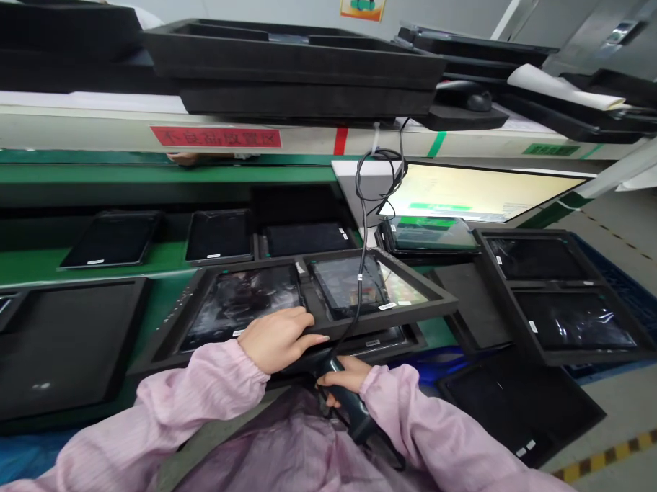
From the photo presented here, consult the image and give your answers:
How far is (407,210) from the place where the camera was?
0.673 m

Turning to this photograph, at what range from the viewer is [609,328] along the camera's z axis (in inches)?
20.06

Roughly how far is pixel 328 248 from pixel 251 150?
1.401 ft

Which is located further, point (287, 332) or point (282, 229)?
point (282, 229)

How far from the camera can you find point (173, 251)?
0.673 m

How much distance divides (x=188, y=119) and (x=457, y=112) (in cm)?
38.2

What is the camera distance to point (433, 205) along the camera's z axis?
2.049 feet

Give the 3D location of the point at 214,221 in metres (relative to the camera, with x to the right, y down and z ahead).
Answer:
(-0.359, -0.105, 0.761)

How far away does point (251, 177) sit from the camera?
38.20 inches

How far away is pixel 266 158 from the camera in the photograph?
1.053m

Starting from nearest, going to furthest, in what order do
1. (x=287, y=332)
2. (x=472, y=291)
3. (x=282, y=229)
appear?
(x=287, y=332), (x=472, y=291), (x=282, y=229)

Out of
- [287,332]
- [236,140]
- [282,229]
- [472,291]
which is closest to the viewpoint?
[287,332]

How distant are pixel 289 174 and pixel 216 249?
21.66 inches

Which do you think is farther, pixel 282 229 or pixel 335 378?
pixel 282 229

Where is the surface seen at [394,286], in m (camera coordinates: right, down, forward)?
(0.126, 0.100, 0.425)

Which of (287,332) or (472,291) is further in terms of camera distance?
(472,291)

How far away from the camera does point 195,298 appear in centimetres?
42.8

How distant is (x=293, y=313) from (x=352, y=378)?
0.157m

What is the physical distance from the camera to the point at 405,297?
39.0cm

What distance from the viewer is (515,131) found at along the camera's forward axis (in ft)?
1.199

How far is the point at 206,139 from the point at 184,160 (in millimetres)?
817

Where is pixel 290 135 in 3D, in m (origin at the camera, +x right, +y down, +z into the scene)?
(-0.049, -0.196, 0.306)

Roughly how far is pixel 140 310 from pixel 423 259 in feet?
2.396
